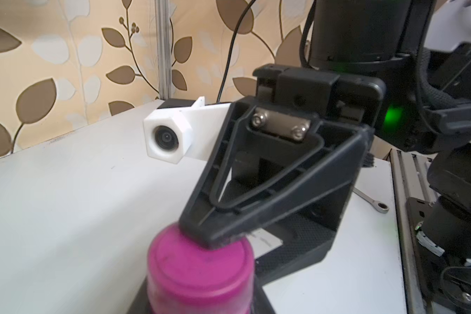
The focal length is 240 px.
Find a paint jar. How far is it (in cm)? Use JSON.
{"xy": [201, 282], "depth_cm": 6.7}
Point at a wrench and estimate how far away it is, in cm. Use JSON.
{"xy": [381, 207], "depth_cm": 38.8}
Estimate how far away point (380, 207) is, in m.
0.40
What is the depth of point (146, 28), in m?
0.77
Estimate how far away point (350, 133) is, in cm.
10.5
